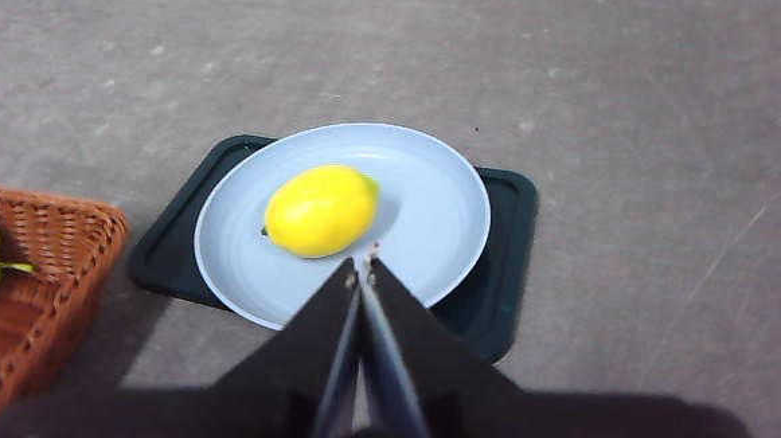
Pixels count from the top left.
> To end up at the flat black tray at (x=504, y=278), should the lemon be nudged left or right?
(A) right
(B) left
(A)
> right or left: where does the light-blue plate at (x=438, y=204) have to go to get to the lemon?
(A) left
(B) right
(A)
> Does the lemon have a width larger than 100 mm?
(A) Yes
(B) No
(B)
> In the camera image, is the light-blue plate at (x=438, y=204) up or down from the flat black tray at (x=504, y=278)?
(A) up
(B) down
(A)
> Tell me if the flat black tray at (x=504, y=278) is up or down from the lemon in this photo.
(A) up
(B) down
(B)
